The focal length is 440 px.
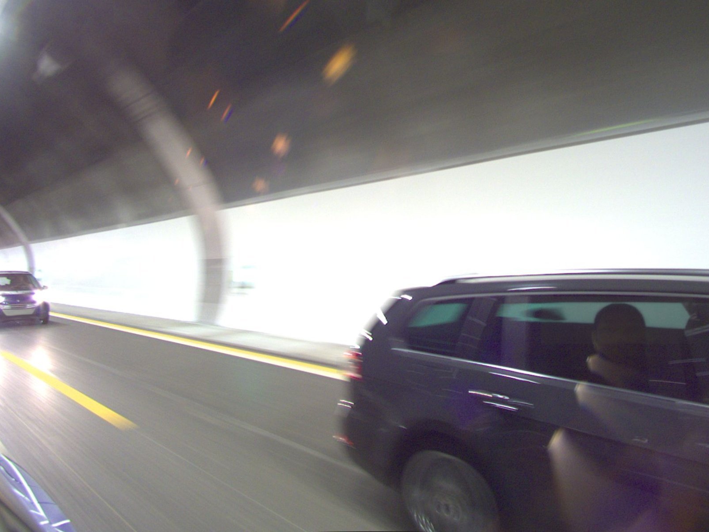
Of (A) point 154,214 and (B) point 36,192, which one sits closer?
(A) point 154,214

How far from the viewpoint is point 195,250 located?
1322cm

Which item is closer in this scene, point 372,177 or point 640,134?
point 640,134

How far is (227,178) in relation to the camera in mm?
11013

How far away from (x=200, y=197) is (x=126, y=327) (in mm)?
3779

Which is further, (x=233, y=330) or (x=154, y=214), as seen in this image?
(x=154, y=214)

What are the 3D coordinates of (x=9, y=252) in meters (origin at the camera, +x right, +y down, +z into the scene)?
(-21.92, -0.85, 29.28)

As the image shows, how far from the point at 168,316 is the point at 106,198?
5453 mm

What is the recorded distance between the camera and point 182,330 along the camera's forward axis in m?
10.6

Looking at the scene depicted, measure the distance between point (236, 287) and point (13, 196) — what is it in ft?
57.9

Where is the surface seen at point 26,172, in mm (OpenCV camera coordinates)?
(-13506, -3754, 18896)

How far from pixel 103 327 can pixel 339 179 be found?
25.4ft

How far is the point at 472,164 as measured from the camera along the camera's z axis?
6662mm

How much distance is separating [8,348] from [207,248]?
197 inches

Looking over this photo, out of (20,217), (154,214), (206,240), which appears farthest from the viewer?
(20,217)

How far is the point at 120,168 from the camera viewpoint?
1413 cm

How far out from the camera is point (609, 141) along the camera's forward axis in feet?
17.6

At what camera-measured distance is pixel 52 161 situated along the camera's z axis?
1663 centimetres

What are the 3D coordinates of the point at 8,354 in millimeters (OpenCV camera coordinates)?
(-6211, 1548, 8261)

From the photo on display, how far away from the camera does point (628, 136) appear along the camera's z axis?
523cm

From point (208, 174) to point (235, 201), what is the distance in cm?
102

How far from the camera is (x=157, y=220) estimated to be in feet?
47.5

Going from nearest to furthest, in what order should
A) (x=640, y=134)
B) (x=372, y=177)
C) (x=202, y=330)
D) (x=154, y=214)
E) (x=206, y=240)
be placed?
(x=640, y=134)
(x=372, y=177)
(x=202, y=330)
(x=206, y=240)
(x=154, y=214)
